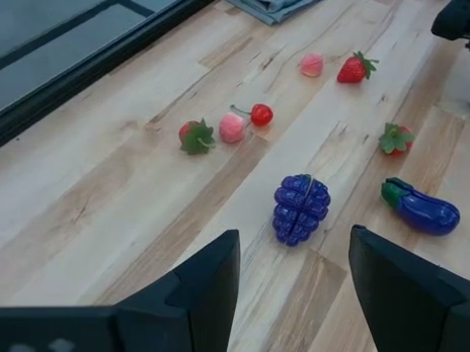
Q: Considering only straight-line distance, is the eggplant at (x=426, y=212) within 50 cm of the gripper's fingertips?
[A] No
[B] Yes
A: B
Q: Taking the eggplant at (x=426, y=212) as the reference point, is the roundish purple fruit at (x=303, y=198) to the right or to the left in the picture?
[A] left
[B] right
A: A
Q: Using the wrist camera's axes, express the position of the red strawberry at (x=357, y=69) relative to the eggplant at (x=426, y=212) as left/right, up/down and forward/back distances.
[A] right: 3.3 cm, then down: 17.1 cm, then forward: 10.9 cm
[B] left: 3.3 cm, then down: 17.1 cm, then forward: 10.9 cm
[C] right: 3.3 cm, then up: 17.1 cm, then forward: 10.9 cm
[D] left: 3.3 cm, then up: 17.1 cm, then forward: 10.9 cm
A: D
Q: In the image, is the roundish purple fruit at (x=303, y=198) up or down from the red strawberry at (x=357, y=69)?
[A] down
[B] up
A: A
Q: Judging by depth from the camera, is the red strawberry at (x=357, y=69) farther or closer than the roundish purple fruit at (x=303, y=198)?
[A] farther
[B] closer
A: A
